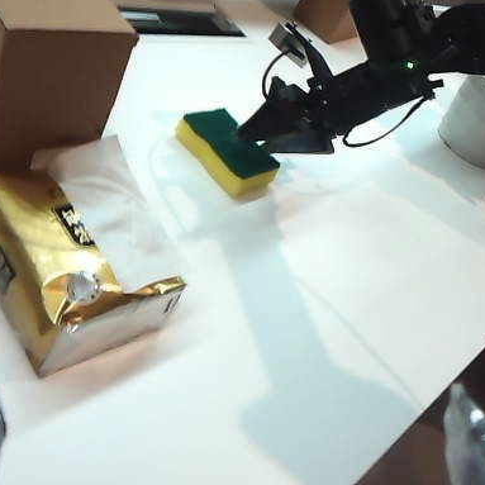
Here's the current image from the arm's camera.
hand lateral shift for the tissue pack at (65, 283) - 13.0 cm to the left.
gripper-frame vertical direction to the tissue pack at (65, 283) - Down.
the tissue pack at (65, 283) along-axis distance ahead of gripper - 22.5 cm.
